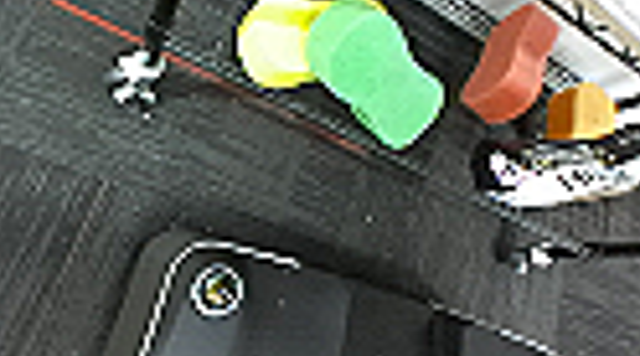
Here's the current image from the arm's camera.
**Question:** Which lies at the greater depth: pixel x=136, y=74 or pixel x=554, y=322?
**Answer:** Pixel x=554, y=322.

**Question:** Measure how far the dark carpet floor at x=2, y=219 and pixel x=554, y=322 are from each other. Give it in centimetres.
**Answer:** 118 centimeters.

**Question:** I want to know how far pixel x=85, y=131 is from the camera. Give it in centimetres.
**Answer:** 74 centimeters.

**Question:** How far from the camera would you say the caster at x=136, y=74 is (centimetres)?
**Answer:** 70 centimeters.

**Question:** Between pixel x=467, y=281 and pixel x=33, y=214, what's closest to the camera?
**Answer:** Pixel x=33, y=214.

